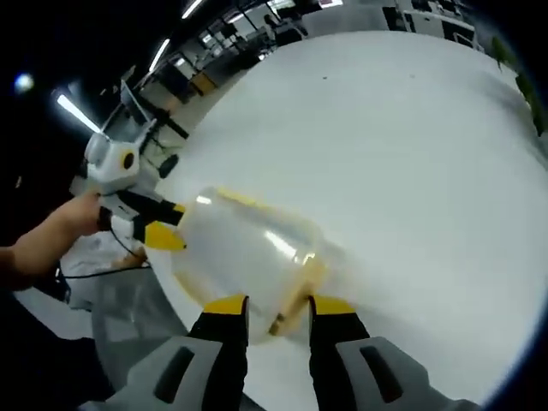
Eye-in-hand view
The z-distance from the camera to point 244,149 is 34.6cm.
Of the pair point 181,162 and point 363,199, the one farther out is point 181,162.
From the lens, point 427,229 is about 13.8cm away.
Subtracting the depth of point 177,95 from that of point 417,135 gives -382.7cm.
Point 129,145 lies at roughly 17.3cm from the camera.
